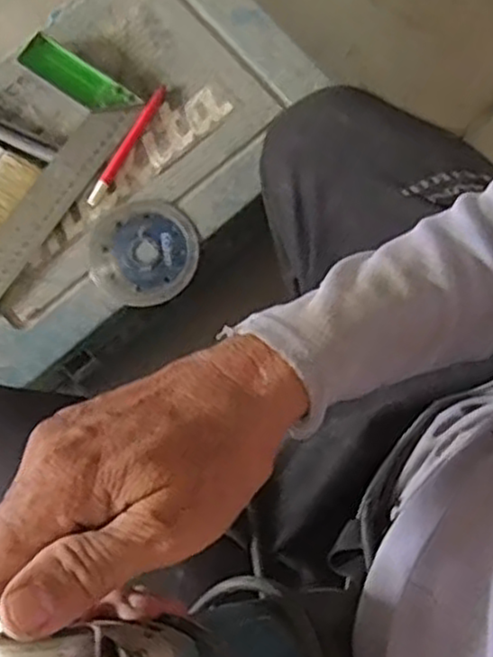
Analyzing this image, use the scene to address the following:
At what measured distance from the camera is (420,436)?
461 millimetres

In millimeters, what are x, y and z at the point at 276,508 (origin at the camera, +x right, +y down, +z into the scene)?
(19, 114, 453)

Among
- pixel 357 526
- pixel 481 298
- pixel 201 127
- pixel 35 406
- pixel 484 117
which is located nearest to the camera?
pixel 481 298

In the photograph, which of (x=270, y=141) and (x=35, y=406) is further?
(x=270, y=141)

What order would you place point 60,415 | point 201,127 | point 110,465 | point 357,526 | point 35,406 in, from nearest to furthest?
point 110,465
point 60,415
point 357,526
point 35,406
point 201,127

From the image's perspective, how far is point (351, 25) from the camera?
85.5 cm

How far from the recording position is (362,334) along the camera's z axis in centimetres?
27.9

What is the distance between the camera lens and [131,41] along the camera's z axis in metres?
0.713

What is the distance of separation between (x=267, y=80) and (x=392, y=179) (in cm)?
23.5

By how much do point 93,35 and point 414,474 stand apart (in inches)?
20.63

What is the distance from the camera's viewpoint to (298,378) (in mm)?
267

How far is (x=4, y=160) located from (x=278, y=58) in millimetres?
277

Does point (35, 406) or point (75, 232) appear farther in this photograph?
point (75, 232)

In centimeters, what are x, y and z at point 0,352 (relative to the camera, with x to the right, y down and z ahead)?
(-21.8, 2.2, 63.7)

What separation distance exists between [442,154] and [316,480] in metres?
0.264

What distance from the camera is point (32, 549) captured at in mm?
243

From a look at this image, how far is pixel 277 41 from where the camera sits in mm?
707

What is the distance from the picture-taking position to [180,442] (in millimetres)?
246

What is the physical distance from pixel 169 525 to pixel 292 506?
0.221m

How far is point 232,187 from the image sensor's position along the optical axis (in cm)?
68.9

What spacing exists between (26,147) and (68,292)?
14.2 cm

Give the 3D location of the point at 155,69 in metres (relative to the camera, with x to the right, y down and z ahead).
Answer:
(-0.088, -0.248, 0.709)

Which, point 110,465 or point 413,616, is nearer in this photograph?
point 110,465
